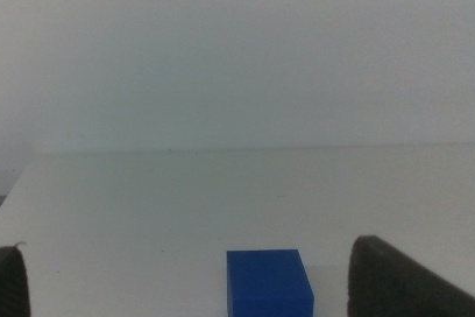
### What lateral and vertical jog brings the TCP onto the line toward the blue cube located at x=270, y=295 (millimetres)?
right by 56, down by 126

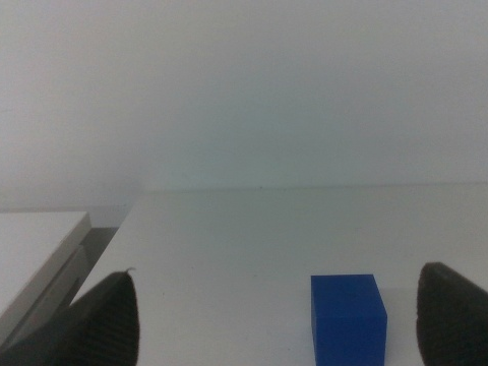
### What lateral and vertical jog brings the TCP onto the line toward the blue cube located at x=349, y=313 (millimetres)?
right by 56, down by 126

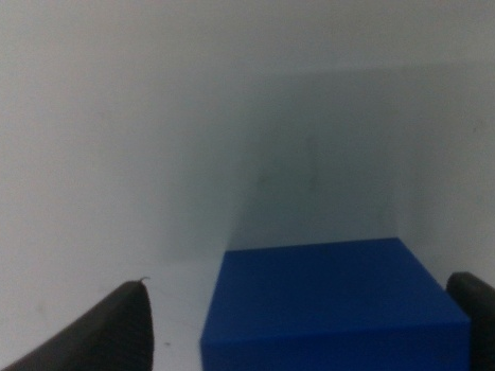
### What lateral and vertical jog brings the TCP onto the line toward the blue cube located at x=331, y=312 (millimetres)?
right by 7, up by 10

